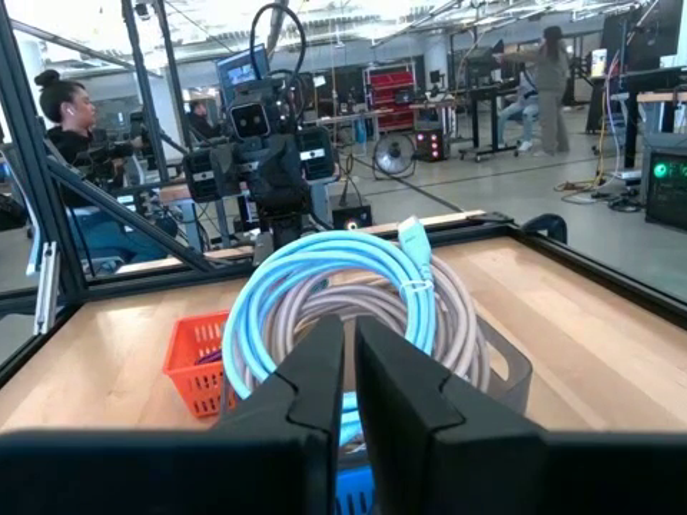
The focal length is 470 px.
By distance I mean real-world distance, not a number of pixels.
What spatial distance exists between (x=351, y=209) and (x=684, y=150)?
220.3cm

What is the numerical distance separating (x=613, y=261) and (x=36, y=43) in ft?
16.87

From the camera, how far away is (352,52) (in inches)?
193.78

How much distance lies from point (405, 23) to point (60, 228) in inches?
190.37

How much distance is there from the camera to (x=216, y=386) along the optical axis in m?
0.39

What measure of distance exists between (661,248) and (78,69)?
5094 mm

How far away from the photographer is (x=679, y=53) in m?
3.61

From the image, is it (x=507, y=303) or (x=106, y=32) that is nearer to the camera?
(x=507, y=303)

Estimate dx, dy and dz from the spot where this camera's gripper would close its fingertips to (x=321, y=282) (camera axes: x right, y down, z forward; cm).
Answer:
(-2.0, 0.1, 25.1)

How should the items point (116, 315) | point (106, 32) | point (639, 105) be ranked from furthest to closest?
1. point (106, 32)
2. point (639, 105)
3. point (116, 315)

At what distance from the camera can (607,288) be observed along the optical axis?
1.864ft

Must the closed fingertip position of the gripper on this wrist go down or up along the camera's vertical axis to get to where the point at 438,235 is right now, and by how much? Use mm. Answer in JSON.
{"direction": "up", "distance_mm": 55}

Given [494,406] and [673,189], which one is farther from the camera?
[673,189]

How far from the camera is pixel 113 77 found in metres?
4.50

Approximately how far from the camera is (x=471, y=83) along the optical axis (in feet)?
16.73

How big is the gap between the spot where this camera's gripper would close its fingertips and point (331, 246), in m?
0.21

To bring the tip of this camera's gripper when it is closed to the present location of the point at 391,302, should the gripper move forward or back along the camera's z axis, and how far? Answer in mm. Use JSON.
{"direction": "forward", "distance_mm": 207}

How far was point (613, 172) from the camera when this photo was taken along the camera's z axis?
4.48 meters

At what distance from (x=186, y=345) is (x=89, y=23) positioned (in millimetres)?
4970

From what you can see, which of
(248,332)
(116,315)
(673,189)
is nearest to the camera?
(248,332)

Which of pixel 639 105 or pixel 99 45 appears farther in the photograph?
pixel 99 45

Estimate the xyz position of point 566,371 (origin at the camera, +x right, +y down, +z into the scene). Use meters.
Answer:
(0.194, 0.100, 0.425)

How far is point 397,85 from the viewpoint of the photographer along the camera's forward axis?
508.3cm

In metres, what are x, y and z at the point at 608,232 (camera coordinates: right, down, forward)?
(1.813, -0.172, 3.332)

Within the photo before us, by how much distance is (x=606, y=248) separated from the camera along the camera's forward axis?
307.7 centimetres

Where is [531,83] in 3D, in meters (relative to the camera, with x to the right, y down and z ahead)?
(1.949, -1.814, 4.993)

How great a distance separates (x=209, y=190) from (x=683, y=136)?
12.484 feet
